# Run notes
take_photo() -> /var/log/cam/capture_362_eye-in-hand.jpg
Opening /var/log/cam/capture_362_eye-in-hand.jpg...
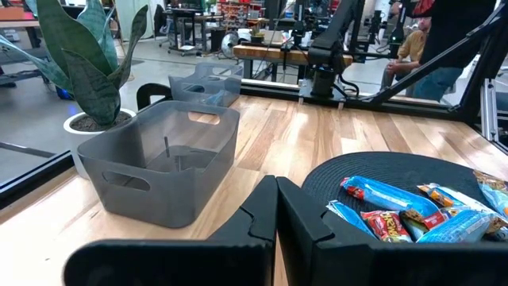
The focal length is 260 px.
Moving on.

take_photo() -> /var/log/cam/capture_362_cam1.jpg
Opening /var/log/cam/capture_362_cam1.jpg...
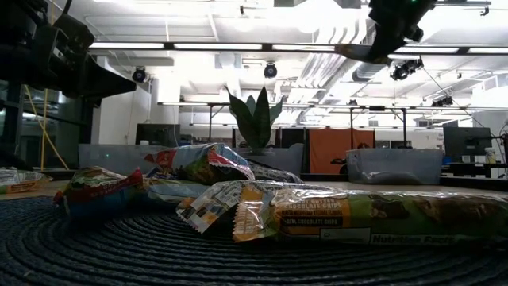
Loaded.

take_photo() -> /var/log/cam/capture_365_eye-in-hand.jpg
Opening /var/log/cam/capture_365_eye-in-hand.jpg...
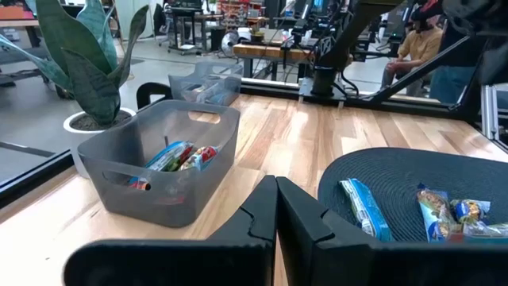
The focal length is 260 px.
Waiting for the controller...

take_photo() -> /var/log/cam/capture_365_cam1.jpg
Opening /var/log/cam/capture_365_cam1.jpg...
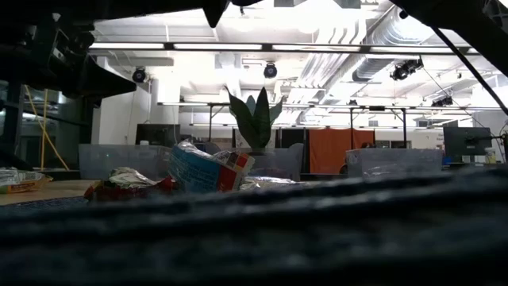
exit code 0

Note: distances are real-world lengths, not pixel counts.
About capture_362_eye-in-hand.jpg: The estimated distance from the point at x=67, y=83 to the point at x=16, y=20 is 379 cm.
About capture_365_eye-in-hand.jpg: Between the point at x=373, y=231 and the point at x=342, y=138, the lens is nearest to the point at x=373, y=231.
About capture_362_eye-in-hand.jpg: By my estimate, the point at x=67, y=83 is 31 cm from the camera.
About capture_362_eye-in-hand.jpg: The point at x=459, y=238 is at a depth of 25 cm.
